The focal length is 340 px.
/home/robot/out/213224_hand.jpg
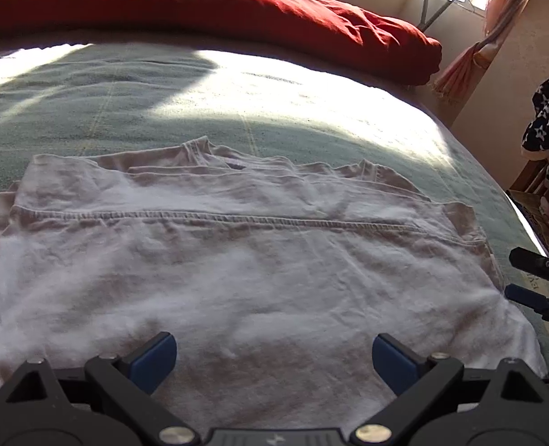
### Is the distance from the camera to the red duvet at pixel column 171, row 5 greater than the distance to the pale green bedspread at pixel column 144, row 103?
Yes

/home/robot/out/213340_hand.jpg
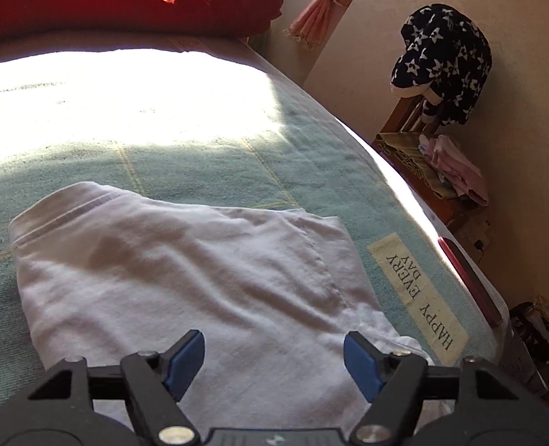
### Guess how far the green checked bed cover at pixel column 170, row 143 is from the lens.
33.7 cm

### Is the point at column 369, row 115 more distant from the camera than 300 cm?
No

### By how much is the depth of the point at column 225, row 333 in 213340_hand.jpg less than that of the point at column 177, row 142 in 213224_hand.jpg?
10.6 cm

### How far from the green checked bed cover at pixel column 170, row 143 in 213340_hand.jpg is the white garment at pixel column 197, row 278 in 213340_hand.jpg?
18.8 cm

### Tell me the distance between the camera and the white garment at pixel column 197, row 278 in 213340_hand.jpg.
20.5 cm

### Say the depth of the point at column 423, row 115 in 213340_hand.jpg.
111.2 cm

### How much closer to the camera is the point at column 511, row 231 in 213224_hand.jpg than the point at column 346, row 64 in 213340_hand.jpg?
114.3 cm

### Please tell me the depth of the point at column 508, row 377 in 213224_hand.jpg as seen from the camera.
7.2 cm

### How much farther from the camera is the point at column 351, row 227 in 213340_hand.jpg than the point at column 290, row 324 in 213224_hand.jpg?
17.7 cm

